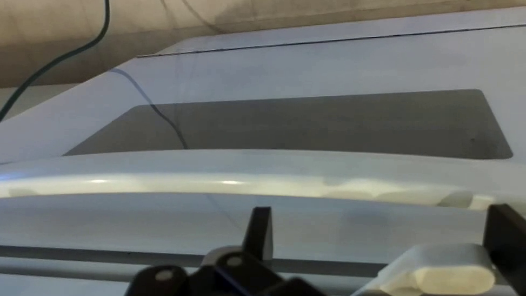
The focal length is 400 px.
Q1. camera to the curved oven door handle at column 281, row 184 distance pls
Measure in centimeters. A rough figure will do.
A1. That's 20 centimeters.

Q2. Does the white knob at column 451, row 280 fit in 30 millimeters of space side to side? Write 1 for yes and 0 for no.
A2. 1

